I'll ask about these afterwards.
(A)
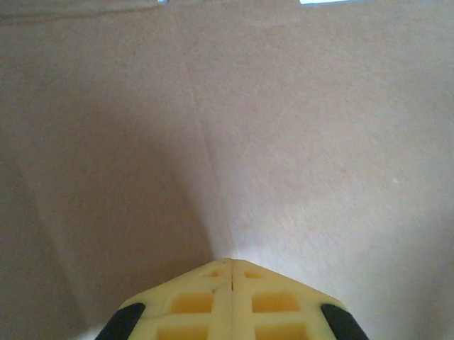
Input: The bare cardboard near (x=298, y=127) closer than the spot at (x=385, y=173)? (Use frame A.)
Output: yes
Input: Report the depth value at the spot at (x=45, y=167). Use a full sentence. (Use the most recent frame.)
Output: The z-distance from the camera to the spot at (x=45, y=167) is 7.9 centimeters.
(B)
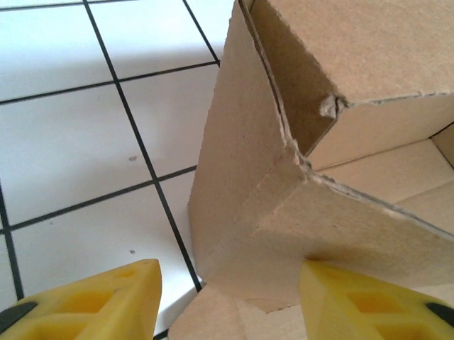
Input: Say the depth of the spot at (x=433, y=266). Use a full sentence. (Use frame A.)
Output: The camera sees the spot at (x=433, y=266) at a depth of 17.0 centimeters.
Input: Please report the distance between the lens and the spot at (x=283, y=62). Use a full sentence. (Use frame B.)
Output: The estimated depth of the spot at (x=283, y=62) from the camera is 6.9 centimeters.
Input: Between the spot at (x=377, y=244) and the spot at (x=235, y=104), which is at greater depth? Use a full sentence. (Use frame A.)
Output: In terms of distance to the camera, between the spot at (x=377, y=244) and the spot at (x=235, y=104) the larger belongs to the spot at (x=377, y=244).
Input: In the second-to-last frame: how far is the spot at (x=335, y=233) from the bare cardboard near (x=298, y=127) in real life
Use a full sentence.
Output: The distance from the bare cardboard near (x=298, y=127) to the spot at (x=335, y=233) is 5.4 centimeters.
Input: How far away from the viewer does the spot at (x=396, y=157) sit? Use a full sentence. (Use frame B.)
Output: The distance from the camera to the spot at (x=396, y=157) is 27.4 centimeters.
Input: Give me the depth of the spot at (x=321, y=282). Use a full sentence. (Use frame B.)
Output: Measured from the camera, the spot at (x=321, y=282) is 7.5 centimeters away.
